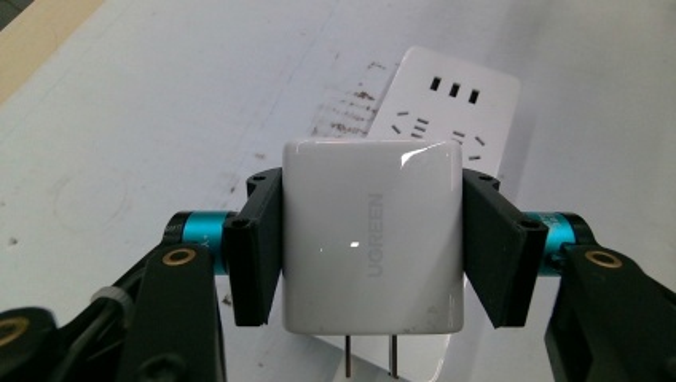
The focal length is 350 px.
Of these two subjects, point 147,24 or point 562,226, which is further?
point 147,24

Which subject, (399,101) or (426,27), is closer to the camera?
(399,101)

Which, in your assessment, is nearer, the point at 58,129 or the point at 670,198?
the point at 670,198

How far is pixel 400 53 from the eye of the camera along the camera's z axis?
0.294 metres

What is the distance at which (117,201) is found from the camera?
0.798ft

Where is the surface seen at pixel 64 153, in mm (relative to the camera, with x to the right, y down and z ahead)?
(-206, -28, 259)

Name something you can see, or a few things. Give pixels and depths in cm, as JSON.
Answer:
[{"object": "white UGREEN charger", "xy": [372, 236], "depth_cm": 9.0}, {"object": "power strip", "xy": [445, 112], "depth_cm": 23.6}]

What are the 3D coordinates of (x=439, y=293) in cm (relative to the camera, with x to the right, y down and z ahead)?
(2.6, 2.7, 9.0)

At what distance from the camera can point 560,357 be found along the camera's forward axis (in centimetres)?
6.9

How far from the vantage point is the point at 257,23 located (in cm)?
30.9

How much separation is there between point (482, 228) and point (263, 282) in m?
0.054

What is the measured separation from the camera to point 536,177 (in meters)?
0.248

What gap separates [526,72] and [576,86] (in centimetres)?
4.0

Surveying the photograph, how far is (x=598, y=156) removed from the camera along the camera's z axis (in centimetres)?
25.5

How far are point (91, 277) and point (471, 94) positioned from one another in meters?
0.282

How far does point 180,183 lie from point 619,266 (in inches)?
9.75

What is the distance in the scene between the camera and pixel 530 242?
0.069 m

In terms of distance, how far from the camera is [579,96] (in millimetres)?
276
